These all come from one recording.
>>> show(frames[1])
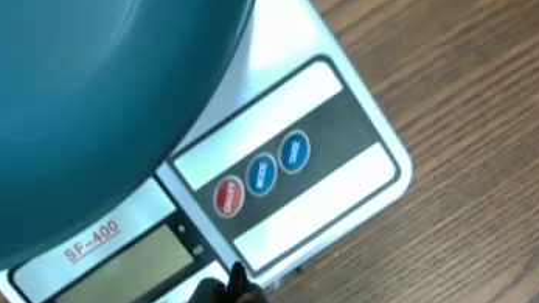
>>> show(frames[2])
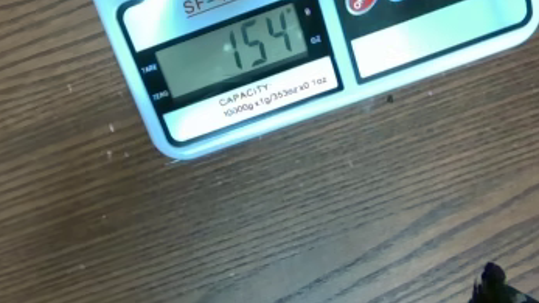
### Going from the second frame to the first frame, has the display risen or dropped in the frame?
dropped

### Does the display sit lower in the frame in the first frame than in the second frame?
yes

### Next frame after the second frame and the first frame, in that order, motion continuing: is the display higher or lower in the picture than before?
lower

